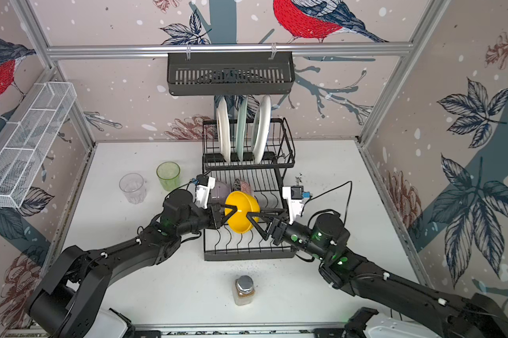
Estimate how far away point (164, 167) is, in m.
1.04
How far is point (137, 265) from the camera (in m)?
0.57
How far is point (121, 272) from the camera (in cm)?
51.9
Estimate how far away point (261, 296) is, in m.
0.84
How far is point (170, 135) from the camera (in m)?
1.26
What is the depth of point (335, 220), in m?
0.62
